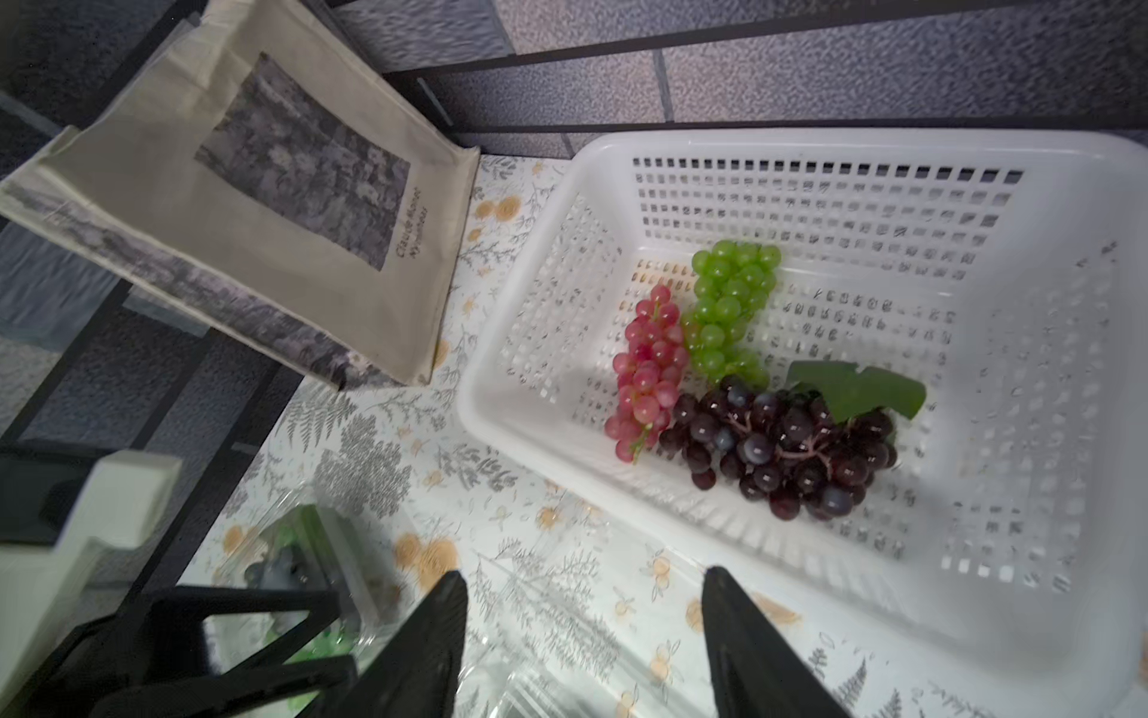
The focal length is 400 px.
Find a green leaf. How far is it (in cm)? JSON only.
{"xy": [855, 392], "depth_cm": 23.4}
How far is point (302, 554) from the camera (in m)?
0.346
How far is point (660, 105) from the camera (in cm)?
43.1
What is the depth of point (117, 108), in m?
0.308
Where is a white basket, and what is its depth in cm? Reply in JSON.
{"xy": [950, 240], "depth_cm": 27.9}
